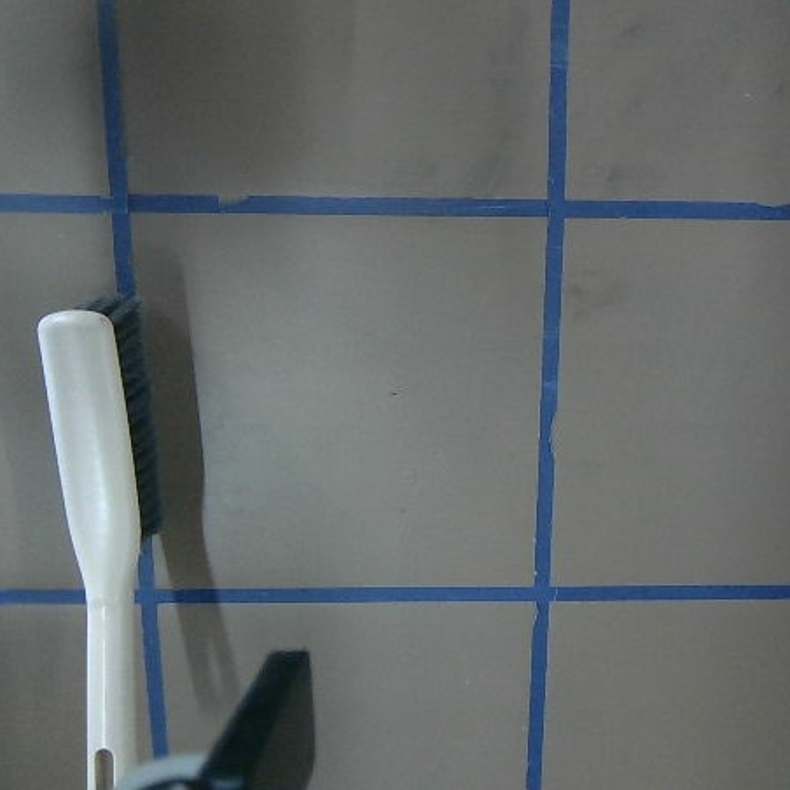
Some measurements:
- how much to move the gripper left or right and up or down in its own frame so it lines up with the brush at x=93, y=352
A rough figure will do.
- Left by 22 cm, up by 4 cm
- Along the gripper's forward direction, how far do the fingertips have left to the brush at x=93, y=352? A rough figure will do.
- 26 cm
